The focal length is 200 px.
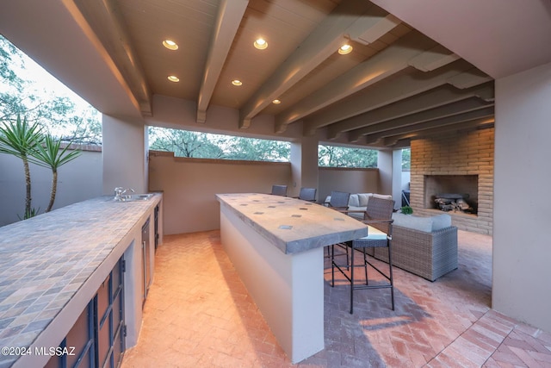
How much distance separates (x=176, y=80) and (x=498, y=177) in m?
3.99

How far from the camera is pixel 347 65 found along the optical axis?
2521 mm

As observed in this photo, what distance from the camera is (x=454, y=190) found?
18.4 ft

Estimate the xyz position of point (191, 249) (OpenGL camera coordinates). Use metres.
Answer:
(-1.41, -1.10, -3.33)

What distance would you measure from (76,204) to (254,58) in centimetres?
254

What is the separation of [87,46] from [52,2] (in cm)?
40

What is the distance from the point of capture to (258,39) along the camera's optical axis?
206 centimetres

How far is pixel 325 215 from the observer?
178 cm

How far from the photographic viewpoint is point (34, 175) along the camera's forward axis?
2984 millimetres

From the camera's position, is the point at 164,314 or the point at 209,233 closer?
the point at 164,314

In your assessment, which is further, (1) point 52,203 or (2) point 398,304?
(1) point 52,203

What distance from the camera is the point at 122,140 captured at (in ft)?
10.3

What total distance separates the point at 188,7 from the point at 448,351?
10.8 ft

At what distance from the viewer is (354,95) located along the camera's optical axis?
133 inches

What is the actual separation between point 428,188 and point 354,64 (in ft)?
15.7

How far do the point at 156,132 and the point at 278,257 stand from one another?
7.41 metres

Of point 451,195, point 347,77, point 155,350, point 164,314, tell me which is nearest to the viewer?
point 155,350

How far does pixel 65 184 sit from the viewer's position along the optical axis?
10.6ft

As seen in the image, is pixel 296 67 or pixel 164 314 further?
pixel 296 67

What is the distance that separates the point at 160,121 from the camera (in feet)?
11.7

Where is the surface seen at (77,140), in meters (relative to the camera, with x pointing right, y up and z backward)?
(-3.88, 0.84, -3.89)

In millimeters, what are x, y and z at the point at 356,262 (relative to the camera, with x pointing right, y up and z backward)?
(1172, -1129, -2861)

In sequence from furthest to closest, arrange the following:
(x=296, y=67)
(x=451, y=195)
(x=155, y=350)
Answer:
(x=451, y=195), (x=296, y=67), (x=155, y=350)
